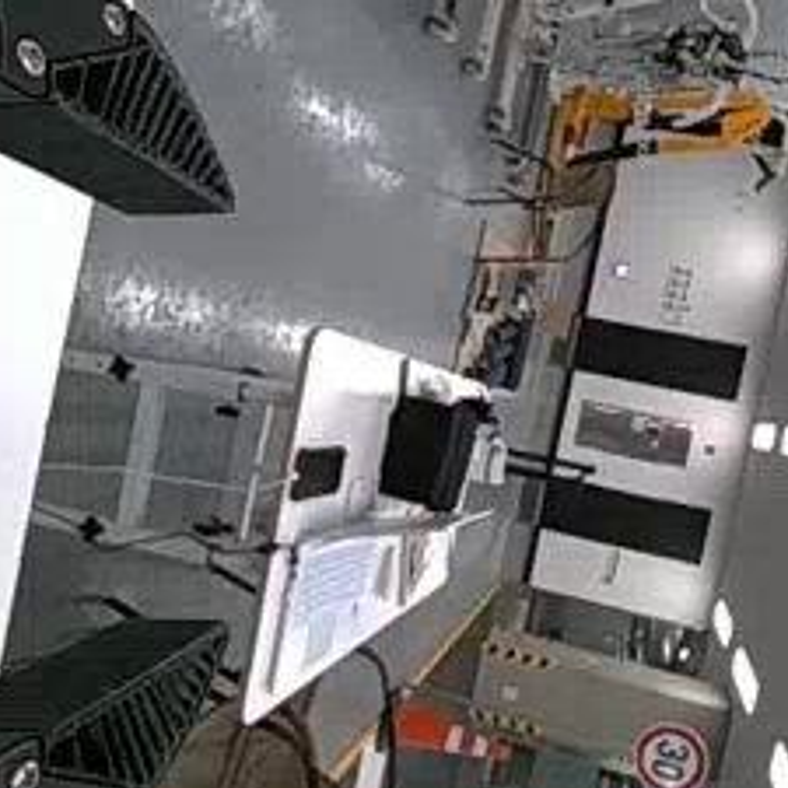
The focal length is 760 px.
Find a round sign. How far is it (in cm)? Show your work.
Position in the image: (670, 761)
Edges: (635, 758), (709, 758)
Apparent span = 709 - 635 = 74 px
Real span ≈ 44.2 cm
Distance = focal length × real span / apparent span = 760 × 44.2 / 74 = 453.9 cm
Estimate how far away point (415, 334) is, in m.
3.75
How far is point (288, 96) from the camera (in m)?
2.17
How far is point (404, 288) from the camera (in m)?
3.46
